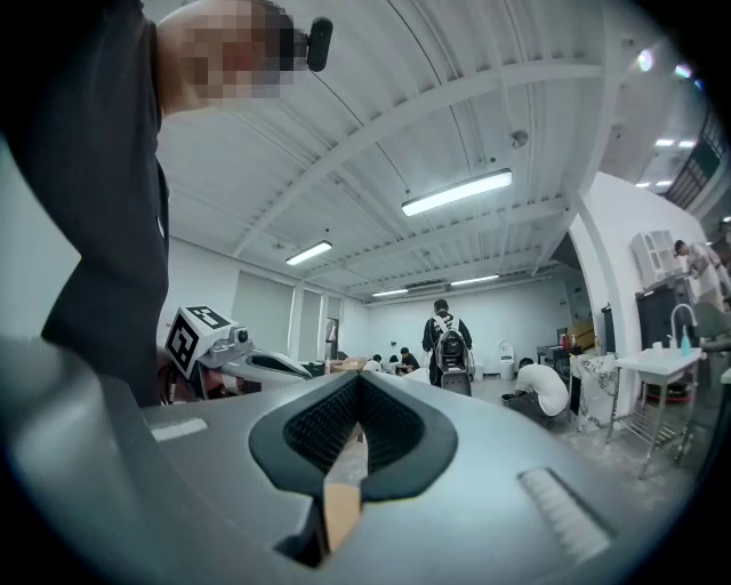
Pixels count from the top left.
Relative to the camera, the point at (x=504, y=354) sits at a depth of three hundred sixty-three centimetres.
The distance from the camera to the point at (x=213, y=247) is two hundred sixty-six centimetres.
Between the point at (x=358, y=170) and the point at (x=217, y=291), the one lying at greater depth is the point at (x=217, y=291).
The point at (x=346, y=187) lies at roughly one hundred eighty-five centimetres from the camera.
